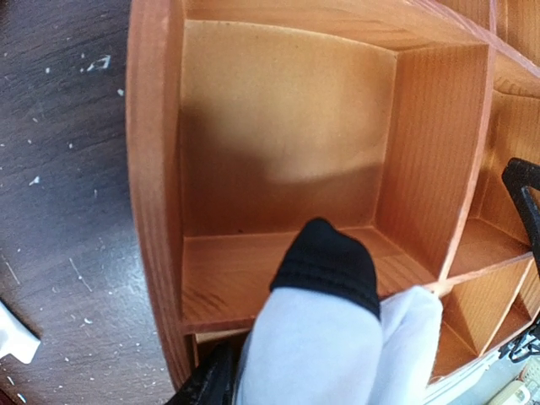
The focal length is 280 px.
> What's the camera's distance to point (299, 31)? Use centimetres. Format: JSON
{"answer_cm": 9}
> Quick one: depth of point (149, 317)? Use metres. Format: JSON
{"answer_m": 0.12}
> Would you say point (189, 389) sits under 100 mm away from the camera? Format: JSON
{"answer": true}
